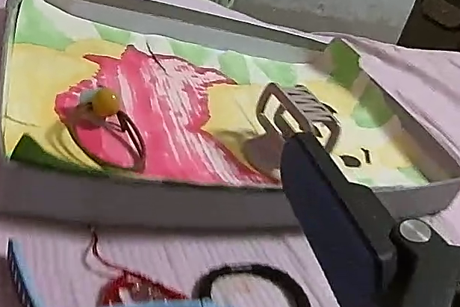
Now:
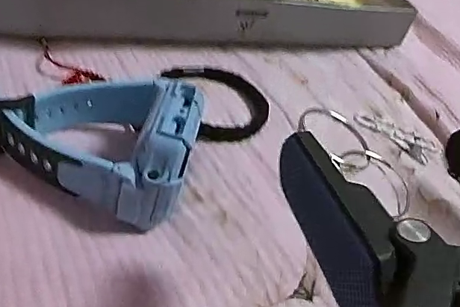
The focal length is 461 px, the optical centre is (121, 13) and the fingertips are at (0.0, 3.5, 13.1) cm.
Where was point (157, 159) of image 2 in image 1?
out of view
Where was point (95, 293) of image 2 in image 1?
out of view
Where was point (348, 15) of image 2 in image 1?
[399, 193]
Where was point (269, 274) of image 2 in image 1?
out of view
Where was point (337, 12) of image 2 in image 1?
[389, 191]
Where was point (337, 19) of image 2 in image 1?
[389, 201]
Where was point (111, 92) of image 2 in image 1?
out of view
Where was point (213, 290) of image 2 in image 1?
out of view
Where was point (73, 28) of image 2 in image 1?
[123, 219]
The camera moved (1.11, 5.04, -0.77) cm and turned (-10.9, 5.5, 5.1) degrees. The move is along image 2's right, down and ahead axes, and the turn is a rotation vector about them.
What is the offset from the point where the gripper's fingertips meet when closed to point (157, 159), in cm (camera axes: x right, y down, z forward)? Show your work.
Same point in image 1: out of view, so can't triangulate
Depth ≈ 13.0 cm
Right of the camera ≈ 1.1 cm
Down from the camera ≈ 4.3 cm
Offset = (right, down, depth) − fingertips = (1.1, 4.3, 13.0) − (0.0, 3.5, 13.1) = (1.1, 0.8, -0.1) cm
Between the fingers? yes
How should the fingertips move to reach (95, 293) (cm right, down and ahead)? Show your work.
Same point in image 1: out of view, so can't triangulate
Depth ≈ 11.3 cm
Right of the camera ≈ -0.7 cm
Down from the camera ≈ 7.9 cm
Offset = (right, down, depth) − fingertips = (-0.7, 7.9, 11.3) − (0.0, 3.5, 13.1) = (-0.7, 4.4, -1.8) cm
Between the fingers? no
